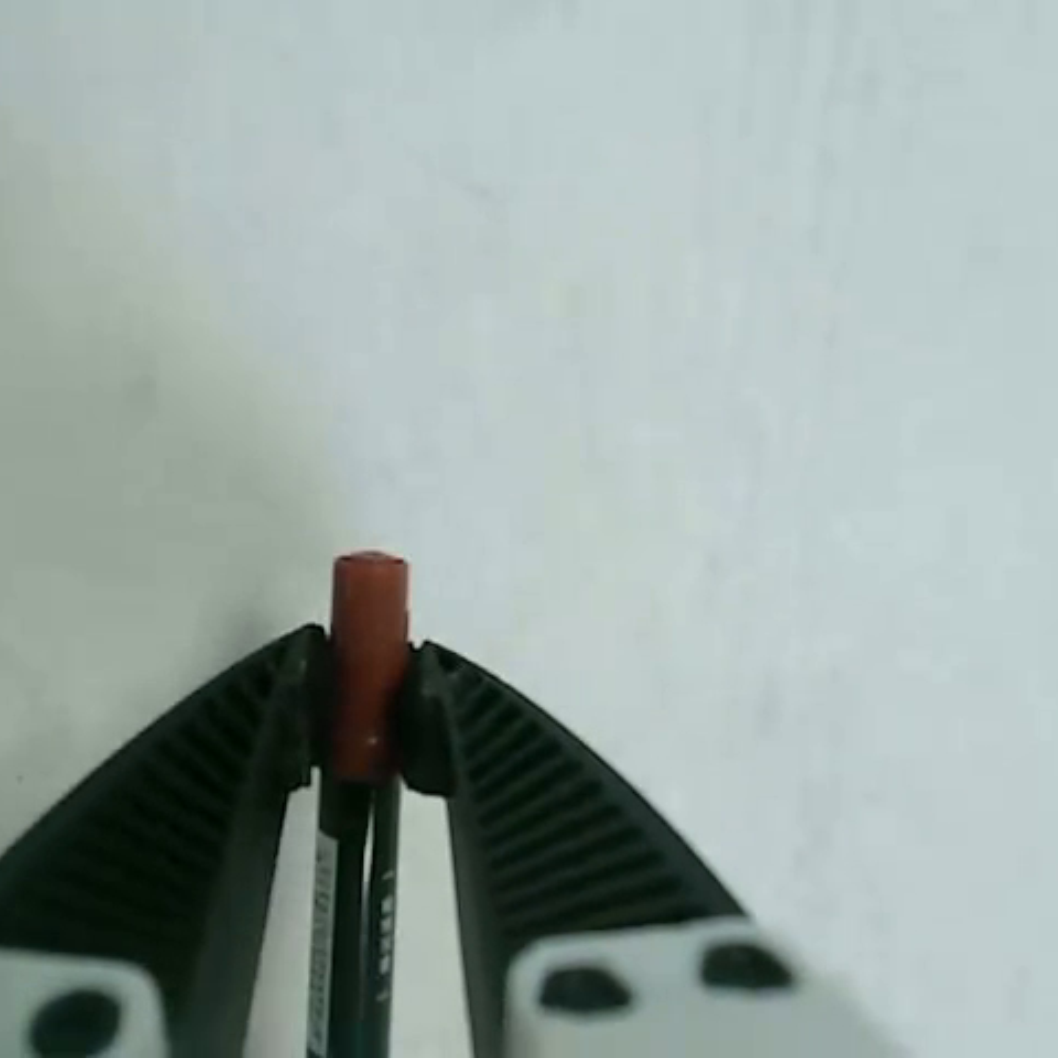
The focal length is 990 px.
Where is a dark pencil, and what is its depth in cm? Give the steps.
Position in the image: (364, 607)
Endpoints: (321, 804), (398, 808)
Apparent size = sqrt((398 - 321)^2 + (808 - 804)^2) = 77 px
True size ≈ 1.0 cm
Distance = focal length * true size / apparent size = 990 * 1.0 / 77 = 12.9 cm
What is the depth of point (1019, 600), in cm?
15.1
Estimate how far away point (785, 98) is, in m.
0.139
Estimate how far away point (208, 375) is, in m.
0.146
